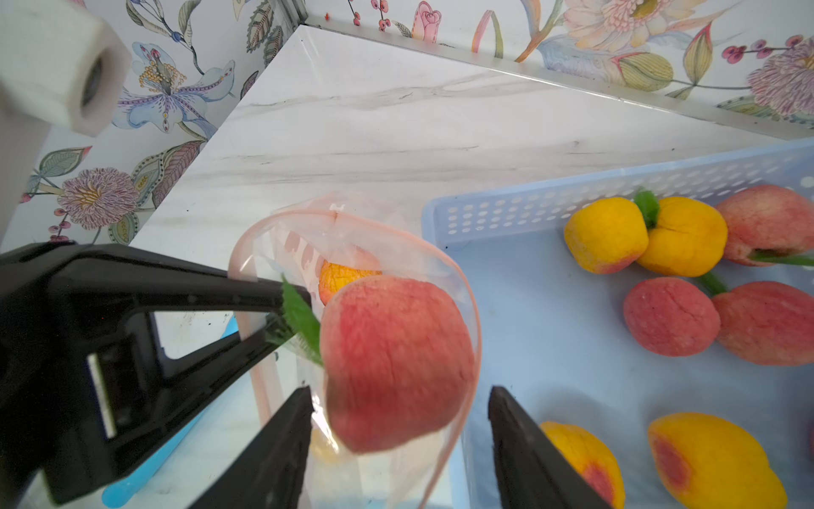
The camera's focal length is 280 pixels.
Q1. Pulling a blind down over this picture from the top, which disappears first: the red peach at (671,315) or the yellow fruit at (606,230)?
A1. The yellow fruit

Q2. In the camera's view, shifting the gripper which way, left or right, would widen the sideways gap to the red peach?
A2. Left

